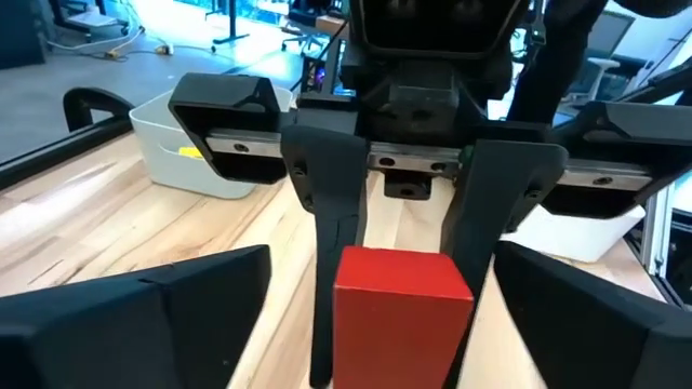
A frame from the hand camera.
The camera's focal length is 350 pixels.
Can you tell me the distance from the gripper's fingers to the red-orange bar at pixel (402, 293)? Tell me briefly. It's 0.033 m.
